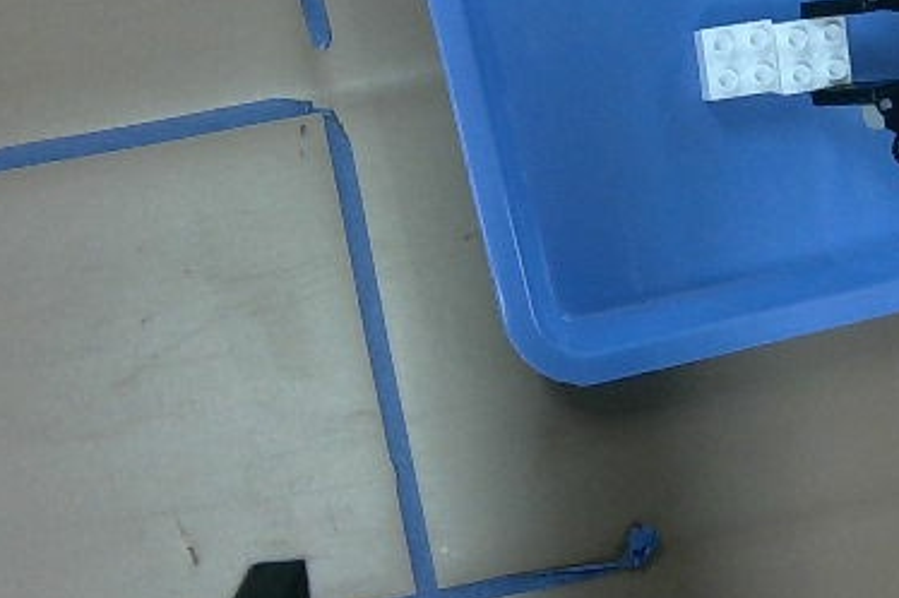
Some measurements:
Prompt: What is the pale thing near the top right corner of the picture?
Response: It is a white toy building piece with round studs on top, made up of two square sections side by side.

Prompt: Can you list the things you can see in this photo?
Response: I can see a blue plastic bin, white studded toy bricks, black gripper parts, strips of blue tape, a tan surface and a dark object at the bottom edge.

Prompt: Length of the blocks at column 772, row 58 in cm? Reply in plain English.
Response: Around 6.8 cm long.

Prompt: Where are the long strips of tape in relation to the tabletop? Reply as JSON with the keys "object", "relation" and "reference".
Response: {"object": "strips of tape", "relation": "on", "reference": "tabletop"}

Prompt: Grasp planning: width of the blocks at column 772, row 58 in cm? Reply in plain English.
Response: I'd say 3.4 cm.

